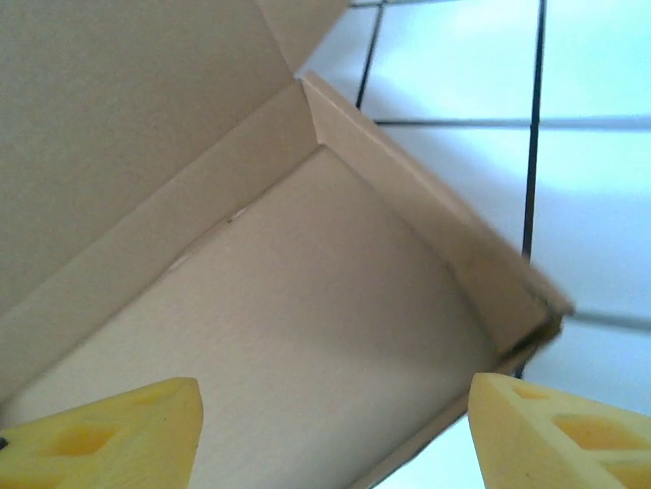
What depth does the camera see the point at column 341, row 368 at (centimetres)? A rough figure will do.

approx. 19 cm

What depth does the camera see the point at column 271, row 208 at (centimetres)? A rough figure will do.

approx. 24 cm

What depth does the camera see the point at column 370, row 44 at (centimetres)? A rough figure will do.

approx. 26 cm

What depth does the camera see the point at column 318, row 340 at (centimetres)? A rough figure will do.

approx. 20 cm

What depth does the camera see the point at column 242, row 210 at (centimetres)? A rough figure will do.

approx. 25 cm

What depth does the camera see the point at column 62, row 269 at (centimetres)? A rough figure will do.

approx. 20 cm

